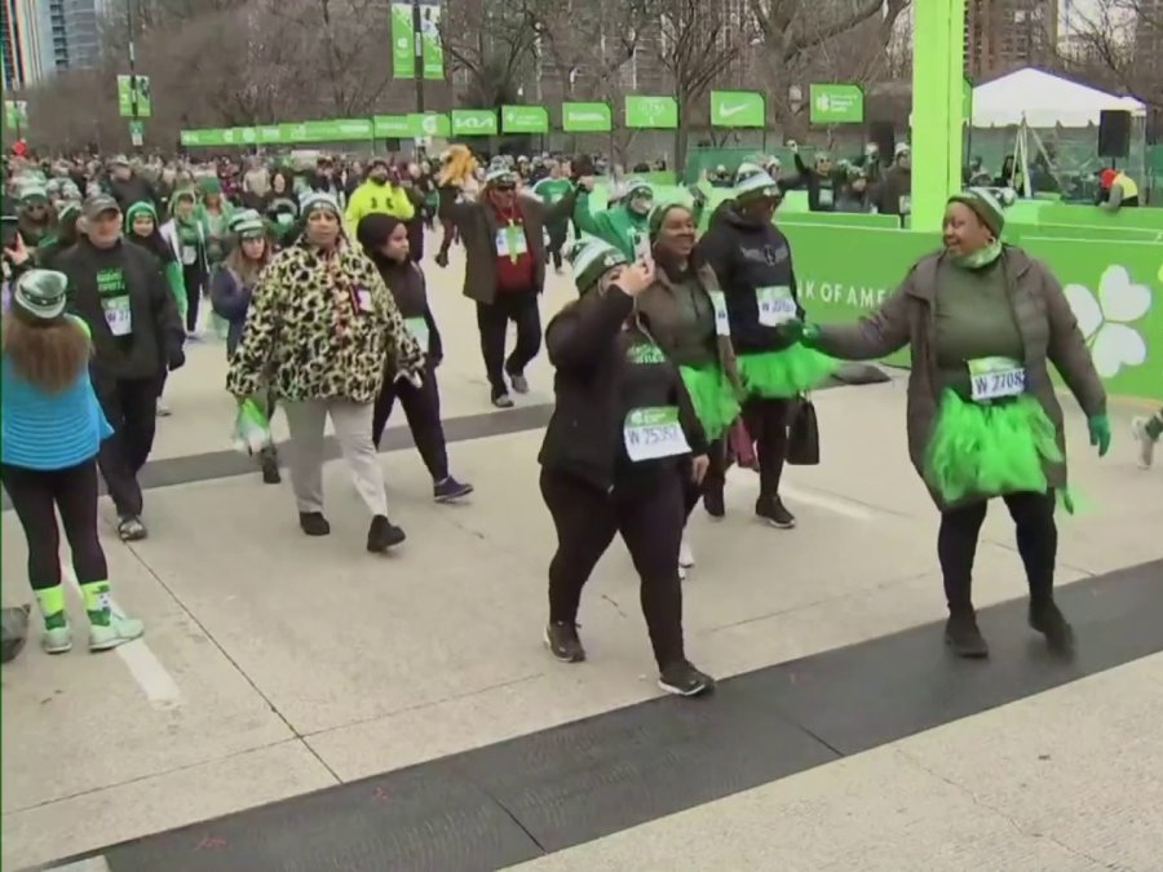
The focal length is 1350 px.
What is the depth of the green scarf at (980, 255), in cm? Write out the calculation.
Endpoints: (953, 262), (1003, 243)
Actual size ~ 18.0 cm
Apparent size = sqrt((1003 - 953)**2 + (262 - 243)**2) = 53 px
Depth = focal length * actual size / apparent size = 1350 * 18.0 / 53 = 458.5 cm
